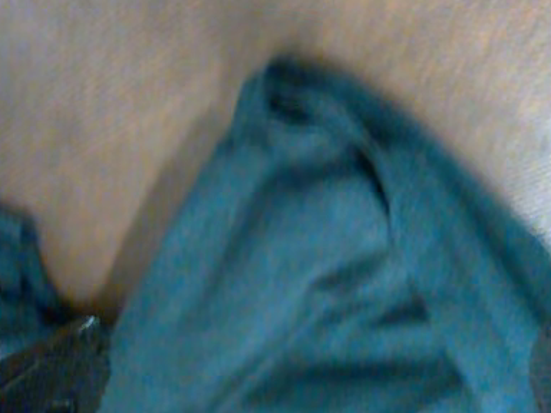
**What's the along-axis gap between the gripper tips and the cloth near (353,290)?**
about 0.110 metres

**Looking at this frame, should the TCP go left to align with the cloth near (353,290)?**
no

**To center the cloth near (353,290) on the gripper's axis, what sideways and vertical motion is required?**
0.016 metres right, 0.074 metres down

